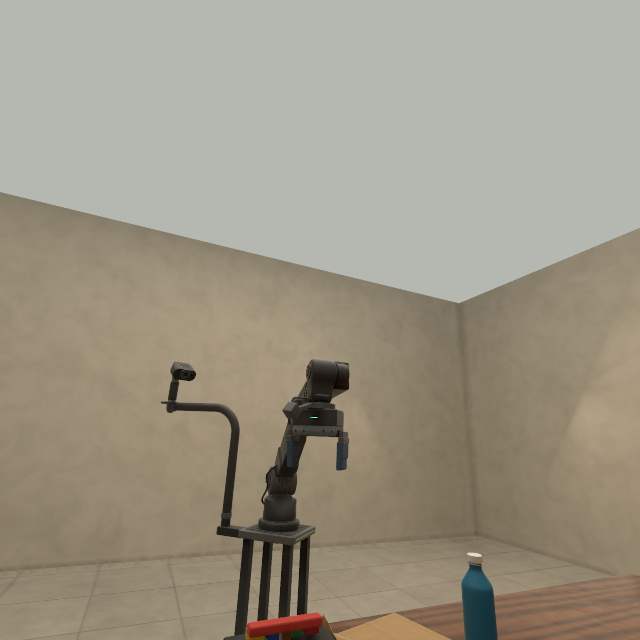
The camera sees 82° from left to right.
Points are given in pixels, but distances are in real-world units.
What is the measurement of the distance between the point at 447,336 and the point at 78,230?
212.95 inches

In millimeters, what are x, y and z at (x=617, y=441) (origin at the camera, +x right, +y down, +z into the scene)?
(3202, 1308, 3971)

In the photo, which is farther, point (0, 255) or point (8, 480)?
point (0, 255)

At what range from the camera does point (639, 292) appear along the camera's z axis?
4018 mm

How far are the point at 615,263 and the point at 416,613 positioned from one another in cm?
479.2

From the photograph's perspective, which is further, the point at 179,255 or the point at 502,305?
the point at 502,305

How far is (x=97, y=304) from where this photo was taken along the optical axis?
4.086 m

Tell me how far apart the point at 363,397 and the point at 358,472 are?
0.977m

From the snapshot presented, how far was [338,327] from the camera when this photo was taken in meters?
5.309

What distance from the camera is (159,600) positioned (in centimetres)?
277.9

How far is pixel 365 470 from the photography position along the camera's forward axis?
4.884m

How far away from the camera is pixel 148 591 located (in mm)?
2930

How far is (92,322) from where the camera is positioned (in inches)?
158.17

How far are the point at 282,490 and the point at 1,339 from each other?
390.6cm

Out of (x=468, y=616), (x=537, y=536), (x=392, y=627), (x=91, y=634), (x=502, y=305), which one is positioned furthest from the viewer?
(x=502, y=305)

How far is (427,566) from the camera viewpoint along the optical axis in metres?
3.848

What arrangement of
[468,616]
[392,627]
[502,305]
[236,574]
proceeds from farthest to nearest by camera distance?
[502,305] → [236,574] → [392,627] → [468,616]

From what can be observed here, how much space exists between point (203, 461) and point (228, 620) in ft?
5.857

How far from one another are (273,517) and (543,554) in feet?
16.086

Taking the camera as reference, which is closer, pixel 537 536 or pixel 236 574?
pixel 236 574

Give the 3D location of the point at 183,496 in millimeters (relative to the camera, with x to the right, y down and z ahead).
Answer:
(-1454, 1880, 3931)

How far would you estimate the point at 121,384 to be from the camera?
3973 mm

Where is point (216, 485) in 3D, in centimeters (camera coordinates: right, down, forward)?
(-114.8, 183.5, 409.2)
